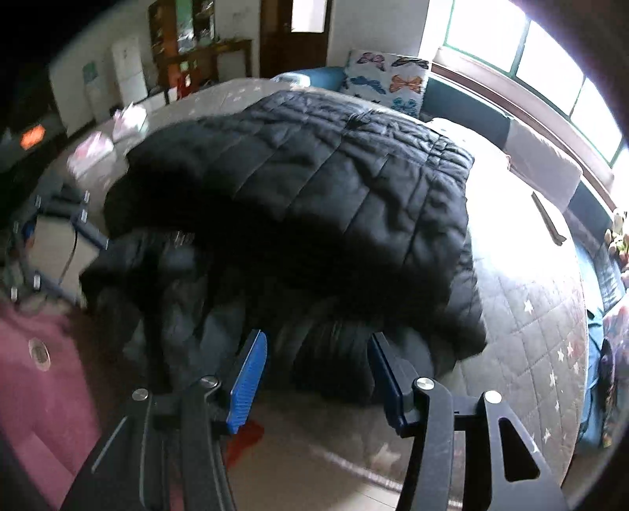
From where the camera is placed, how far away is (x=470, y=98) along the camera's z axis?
1.05m

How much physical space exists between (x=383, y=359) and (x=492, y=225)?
1.242 ft

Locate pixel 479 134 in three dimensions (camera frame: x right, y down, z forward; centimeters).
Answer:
(100.6, -83.9, 105.6)

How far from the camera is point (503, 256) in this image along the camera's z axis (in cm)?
30.8

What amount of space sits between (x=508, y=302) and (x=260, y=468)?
1.198ft

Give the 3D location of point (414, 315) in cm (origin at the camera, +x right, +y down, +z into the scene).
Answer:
(8.0, 3.4, 18.0)

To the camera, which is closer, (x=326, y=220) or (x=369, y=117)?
(x=326, y=220)

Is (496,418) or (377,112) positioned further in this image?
(377,112)

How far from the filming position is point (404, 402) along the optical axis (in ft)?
0.22

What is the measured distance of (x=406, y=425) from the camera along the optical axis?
60 millimetres

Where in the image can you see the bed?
(523, 315)

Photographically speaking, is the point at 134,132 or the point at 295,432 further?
the point at 134,132

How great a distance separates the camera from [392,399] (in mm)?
72

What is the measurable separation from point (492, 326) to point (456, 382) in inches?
3.78

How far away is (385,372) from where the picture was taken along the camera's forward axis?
0.272 feet

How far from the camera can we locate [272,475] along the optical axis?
0.16m

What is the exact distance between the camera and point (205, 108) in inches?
18.74

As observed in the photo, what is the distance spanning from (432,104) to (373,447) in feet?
6.00
